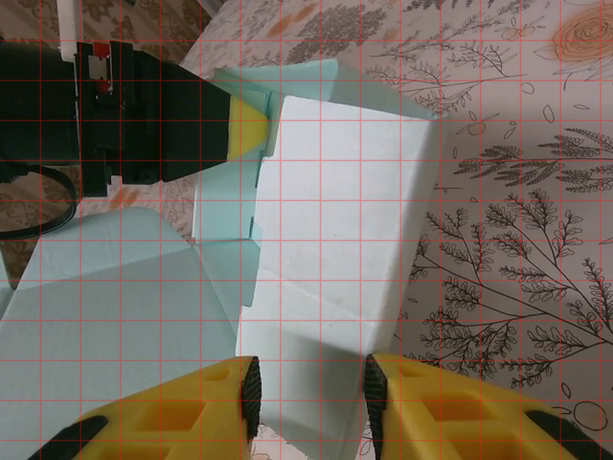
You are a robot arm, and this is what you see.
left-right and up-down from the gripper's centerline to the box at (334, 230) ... right by 0.5 cm, then up by 3.2 cm
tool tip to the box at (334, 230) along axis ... 1.5 cm
